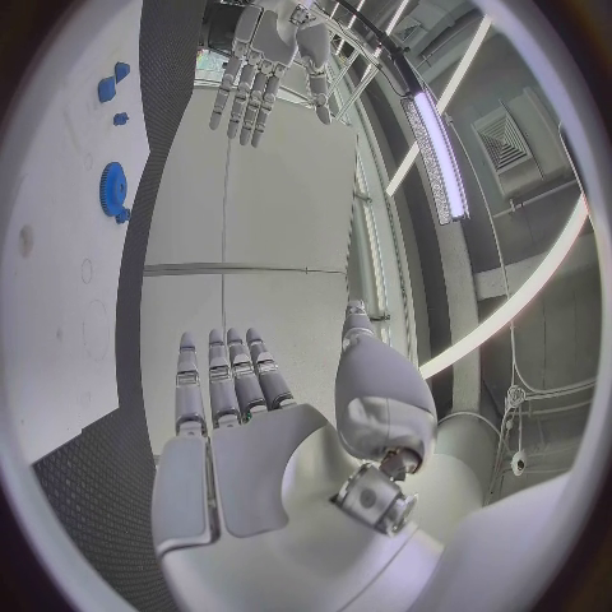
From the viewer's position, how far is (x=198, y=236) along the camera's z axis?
34.99 inches

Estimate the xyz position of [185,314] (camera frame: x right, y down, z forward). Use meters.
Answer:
(-0.668, 0.042, 0.876)

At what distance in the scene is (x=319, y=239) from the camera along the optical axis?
1185 millimetres

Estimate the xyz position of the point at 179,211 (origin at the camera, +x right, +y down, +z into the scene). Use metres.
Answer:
(-0.714, -0.446, 0.812)

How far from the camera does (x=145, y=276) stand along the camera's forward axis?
2.580 ft

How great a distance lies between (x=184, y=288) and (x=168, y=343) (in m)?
0.274

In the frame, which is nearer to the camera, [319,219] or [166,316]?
[166,316]

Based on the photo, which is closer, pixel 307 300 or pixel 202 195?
pixel 202 195

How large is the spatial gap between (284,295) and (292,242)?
0.930ft

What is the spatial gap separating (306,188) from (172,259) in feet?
3.061

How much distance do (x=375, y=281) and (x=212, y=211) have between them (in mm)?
1888

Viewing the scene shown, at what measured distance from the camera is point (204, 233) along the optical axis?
90.1 cm

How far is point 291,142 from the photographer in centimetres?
95.7

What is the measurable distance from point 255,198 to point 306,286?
574 millimetres

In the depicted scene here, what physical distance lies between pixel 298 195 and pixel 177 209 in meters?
0.771

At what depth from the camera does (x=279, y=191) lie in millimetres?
1014

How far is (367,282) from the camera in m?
2.017

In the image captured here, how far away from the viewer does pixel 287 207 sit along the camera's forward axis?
41.52 inches

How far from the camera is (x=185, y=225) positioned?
2.770 feet

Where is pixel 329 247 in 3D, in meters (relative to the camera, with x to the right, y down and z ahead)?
(0.216, -0.337, 1.229)

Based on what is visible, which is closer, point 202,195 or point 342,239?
point 202,195
